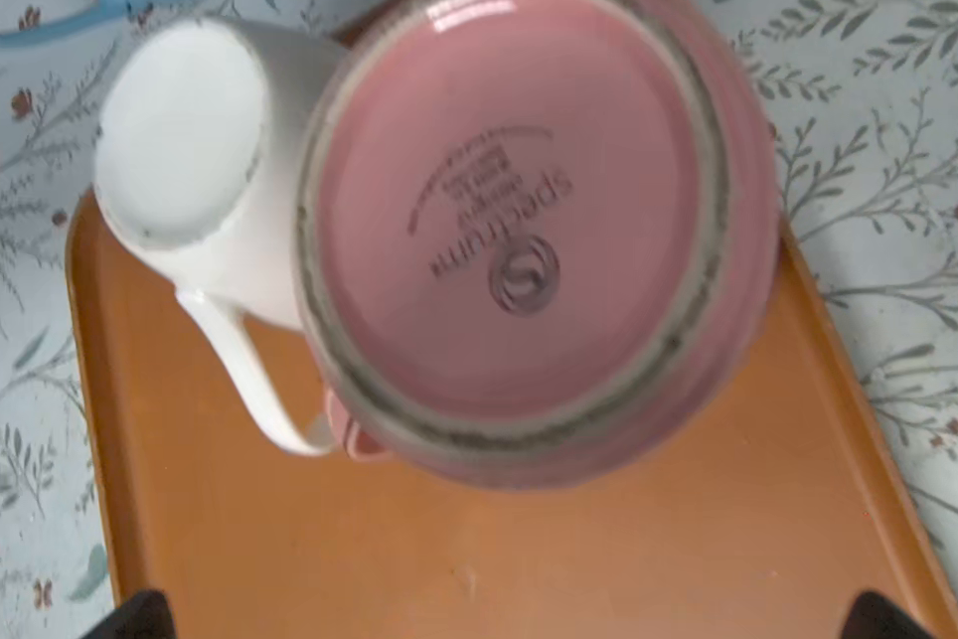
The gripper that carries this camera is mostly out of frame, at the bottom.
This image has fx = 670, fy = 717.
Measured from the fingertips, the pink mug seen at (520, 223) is 5.6 centimeters away.
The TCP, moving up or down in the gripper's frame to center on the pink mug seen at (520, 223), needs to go 4.2 centimeters up.
